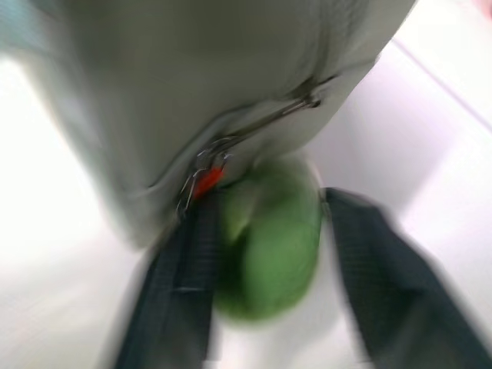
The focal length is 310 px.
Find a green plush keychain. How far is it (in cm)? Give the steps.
Position in the image: (272, 207)
Edge pixels: (263, 318), (275, 162)
Span in the image = √((275 - 263)² + (318 - 162)²) = 156 px
True span ≈ 4.5 cm
Depth = focal length × true span / span in the image = 310 × 4.5 / 156 = 8.9 cm
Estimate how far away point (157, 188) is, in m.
0.07
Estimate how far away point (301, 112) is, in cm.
8.7
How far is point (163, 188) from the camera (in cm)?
7.6
